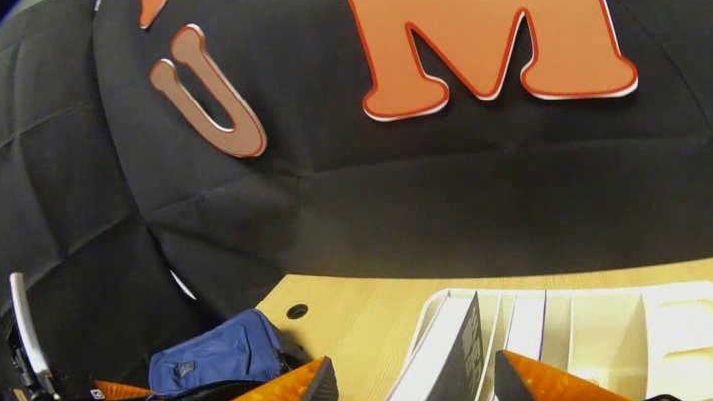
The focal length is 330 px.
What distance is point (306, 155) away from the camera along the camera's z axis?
20.74 inches

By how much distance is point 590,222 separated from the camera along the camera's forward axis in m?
0.40

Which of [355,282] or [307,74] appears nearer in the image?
[307,74]

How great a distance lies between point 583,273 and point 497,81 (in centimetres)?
43.4

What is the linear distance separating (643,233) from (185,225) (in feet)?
3.45

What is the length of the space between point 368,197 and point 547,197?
28.8cm

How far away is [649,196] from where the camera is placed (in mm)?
324

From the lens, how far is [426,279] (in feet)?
2.08

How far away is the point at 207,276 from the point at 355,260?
55.0 centimetres

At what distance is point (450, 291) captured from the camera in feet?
1.15

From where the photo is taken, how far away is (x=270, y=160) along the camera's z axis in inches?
22.32

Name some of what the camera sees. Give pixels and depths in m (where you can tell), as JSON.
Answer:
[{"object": "bookshelf", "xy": [685, 341]}, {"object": "schoolbag", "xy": [217, 354], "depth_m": 0.464}]

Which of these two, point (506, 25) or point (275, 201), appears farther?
point (275, 201)

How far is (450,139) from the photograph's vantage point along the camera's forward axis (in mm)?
412

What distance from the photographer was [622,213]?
14.37 inches

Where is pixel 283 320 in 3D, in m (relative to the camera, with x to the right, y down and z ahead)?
(-0.174, 0.304, 0.666)

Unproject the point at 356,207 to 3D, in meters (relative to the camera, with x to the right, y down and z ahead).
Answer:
(-0.001, 0.014, 0.566)

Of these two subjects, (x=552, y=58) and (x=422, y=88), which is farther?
(x=422, y=88)
